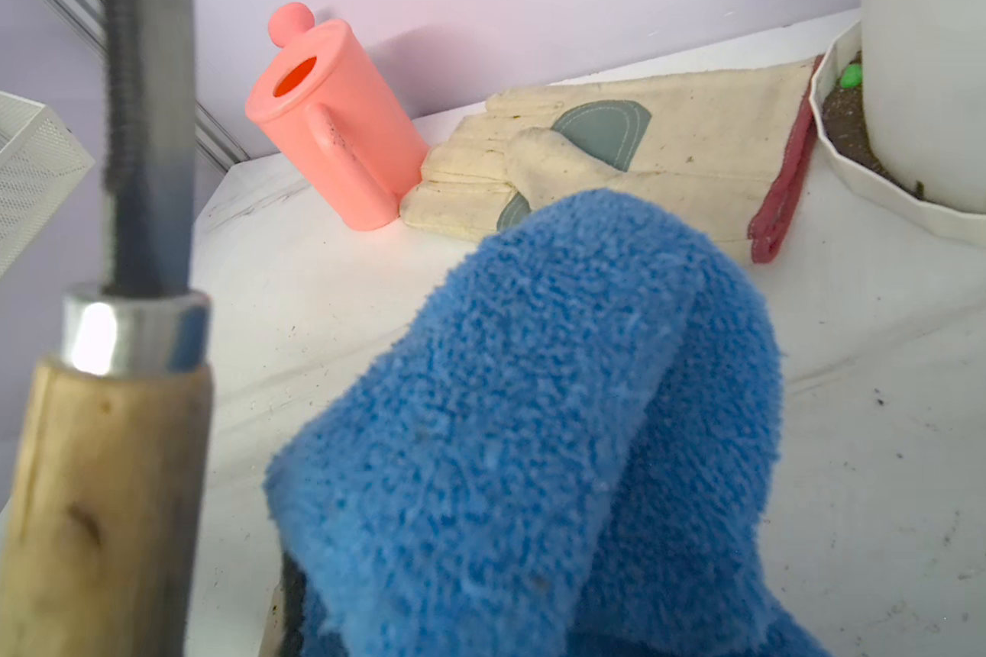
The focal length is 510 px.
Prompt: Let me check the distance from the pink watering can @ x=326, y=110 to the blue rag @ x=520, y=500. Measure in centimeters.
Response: around 31.9 cm

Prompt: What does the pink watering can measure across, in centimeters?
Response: around 8.6 cm

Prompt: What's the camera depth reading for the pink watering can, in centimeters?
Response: around 33.7 cm

